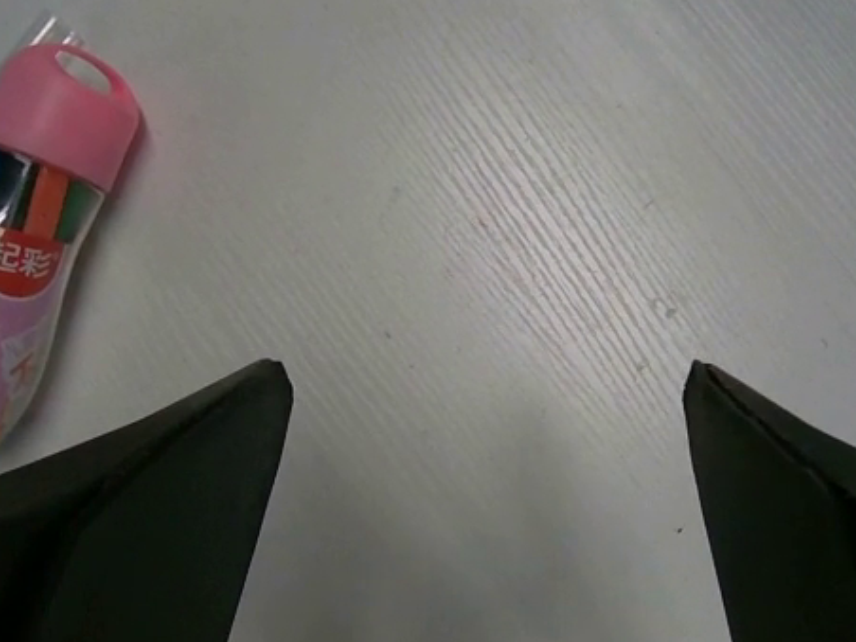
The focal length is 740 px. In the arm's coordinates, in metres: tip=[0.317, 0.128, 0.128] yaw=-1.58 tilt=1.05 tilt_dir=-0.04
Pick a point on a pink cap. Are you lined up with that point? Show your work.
Pink cap: pixel (44, 116)
Where the gripper would land if lowered straight down: (482, 396)
Offset right in the image ≈ -0.141 m
Offset up in the image ≈ 0.086 m
Image right, in the arm's axes = (cos(yaw), sin(yaw)) = (cos(-1.58), sin(-1.58)) = (-0.009, -1.000)
Image up, in the arm's axes = (-sin(yaw), cos(yaw)) = (1.000, -0.009)
Move = offset right · image right + offset up · image up = -0.141 · (-0.009, -1.000) + 0.086 · (1.000, -0.009) = (0.087, 0.140) m
Target = tip + move = (0.317, 0.128) + (0.087, 0.140) = (0.404, 0.268) m
Length of the move = √(0.087² + 0.140²) = 0.165 m
Lined up (within 0.02 m)? 0.165 ≥ 0.02, so no
